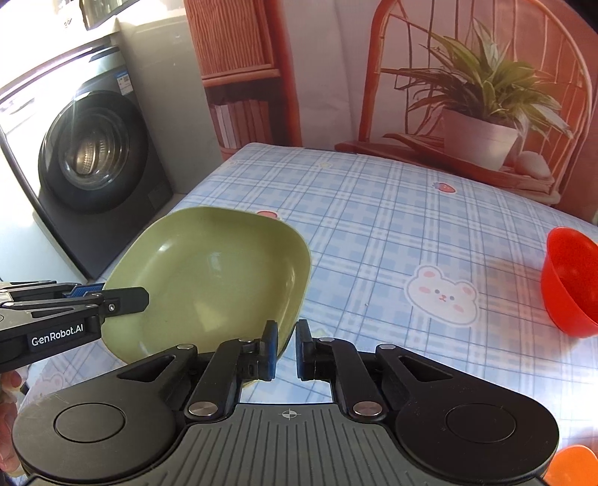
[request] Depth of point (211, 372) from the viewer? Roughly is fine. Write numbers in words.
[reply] seven centimetres
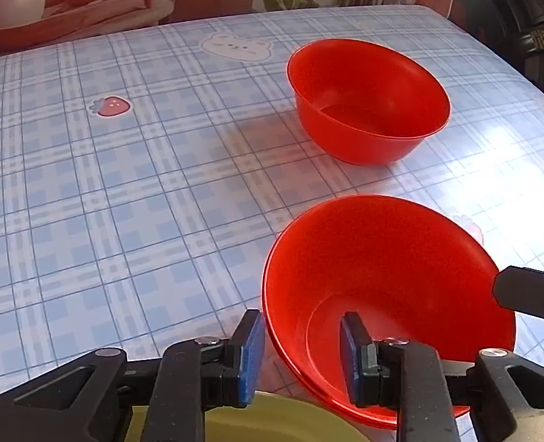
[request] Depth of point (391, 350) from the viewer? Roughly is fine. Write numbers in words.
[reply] ten centimetres
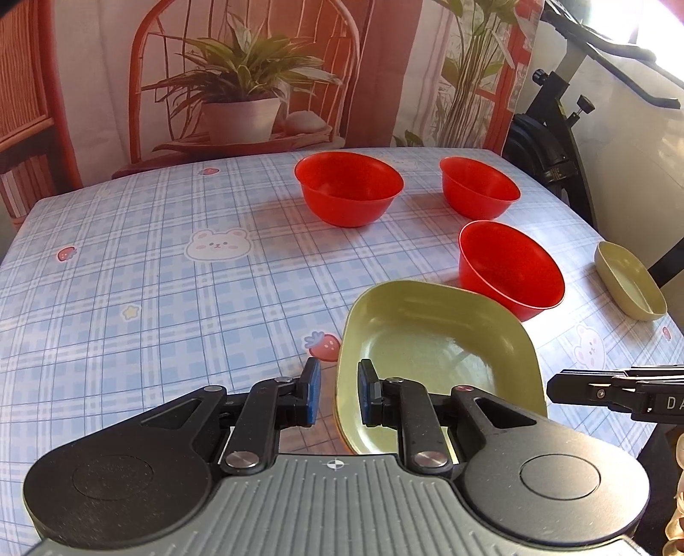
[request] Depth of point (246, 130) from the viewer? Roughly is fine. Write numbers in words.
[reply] fifty-two centimetres
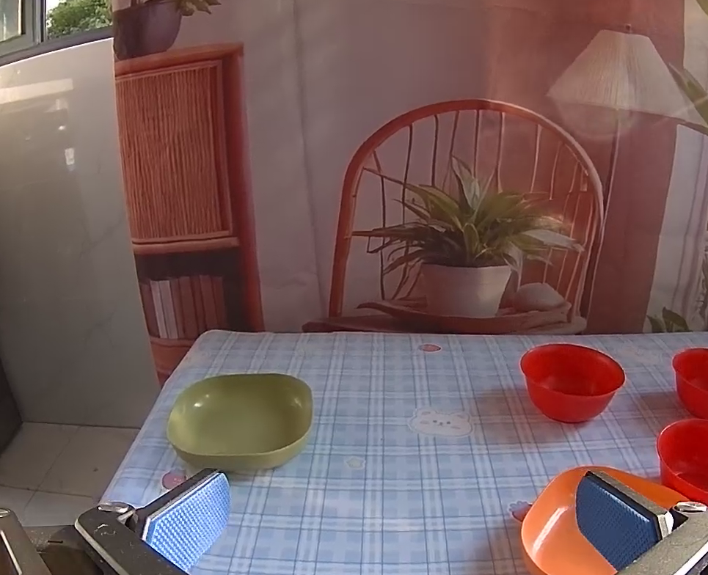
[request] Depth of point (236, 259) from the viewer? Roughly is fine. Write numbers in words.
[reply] eighty-four centimetres
